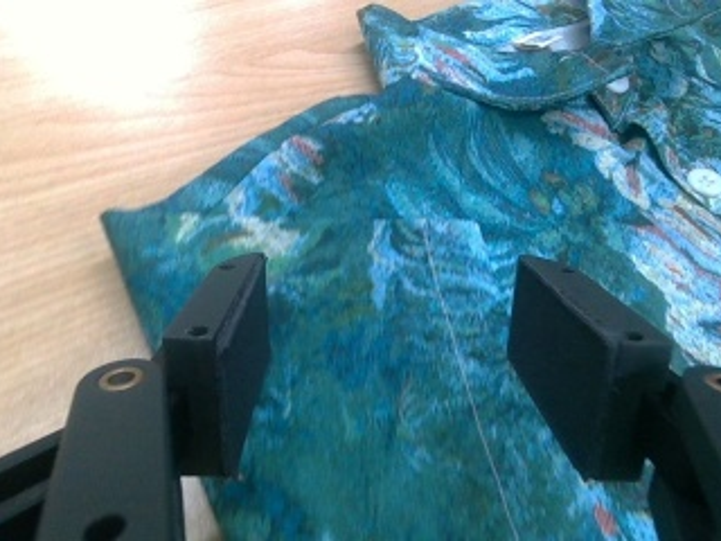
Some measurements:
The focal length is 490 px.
Does point (395, 253) lie farther from the camera than the shirt at (501, 226)? (yes/no) -> no
point (296, 48) vs point (188, 359), which is further away -> point (296, 48)
Depth of point (456, 185) from the viewer? Round it. -> 16 centimetres
Checking: how far is point (415, 490) from my camera right now? Round it. -> 11 centimetres
Compute the norm of the vector from point (188, 359) to the shirt at (501, 226). Round it. -> 11 centimetres
